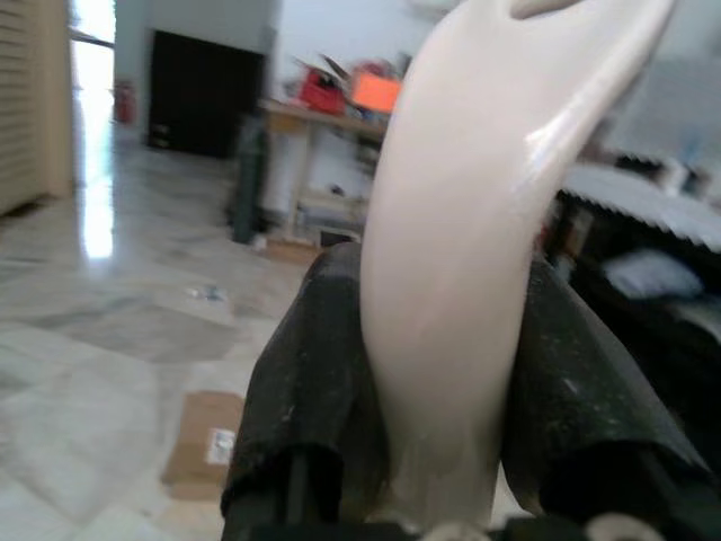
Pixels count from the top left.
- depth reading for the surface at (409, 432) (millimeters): 61
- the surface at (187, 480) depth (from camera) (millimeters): 935
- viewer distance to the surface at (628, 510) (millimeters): 64
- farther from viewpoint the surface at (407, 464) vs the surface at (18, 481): surface at (18, 481)
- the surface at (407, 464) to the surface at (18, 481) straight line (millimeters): 1130
